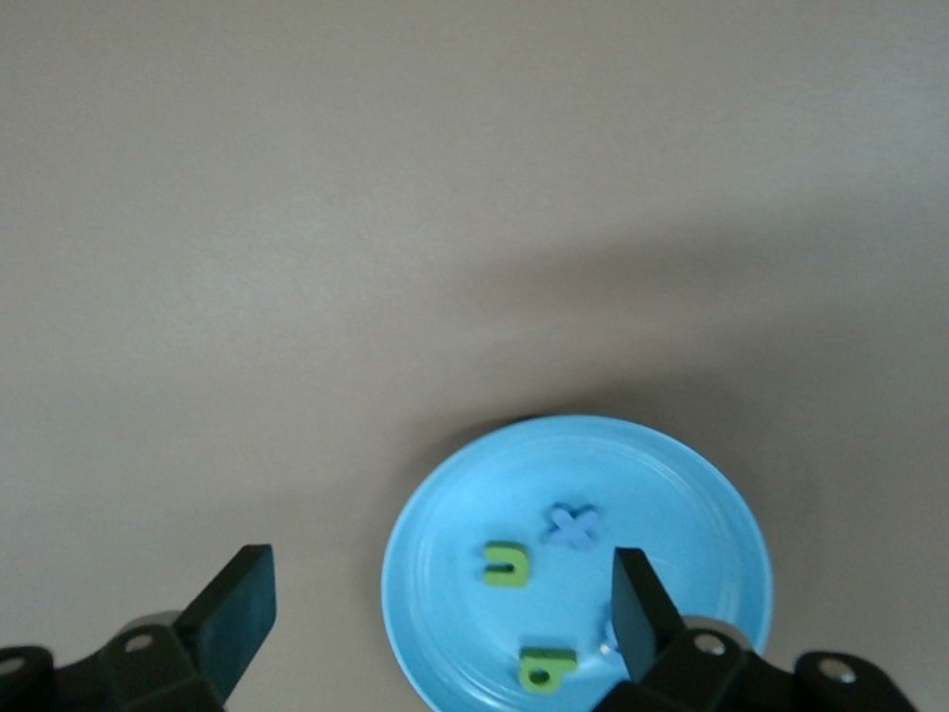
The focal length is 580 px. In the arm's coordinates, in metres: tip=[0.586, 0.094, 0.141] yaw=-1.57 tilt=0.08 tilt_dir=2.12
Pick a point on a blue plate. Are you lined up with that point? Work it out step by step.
Blue plate: at (565, 488)
Where the gripper would land: (477, 451)
Gap right in the picture ~ 0.046 m
Gap up in the picture ~ -0.025 m
Picture right, in the arm's axes = (cos(yaw), sin(yaw)) = (cos(-1.57), sin(-1.57)) = (0.001, -1.000)
Picture up, in the arm's axes = (-sin(yaw), cos(yaw)) = (1.000, 0.001)
Move = gap right * picture right + gap up * picture up = 0.046 * (0.001, -1.000) + (-0.025) * (1.000, 0.001) = (-0.025, -0.046) m
Target = tip + move = (0.586, 0.094) + (-0.025, -0.046) = (0.561, 0.048) m
Length of the move = sqrt((-0.025)**2 + (-0.046)**2) = 0.052 m
Lined up (within 0.02 m)? 0.052 >= 0.02, so no
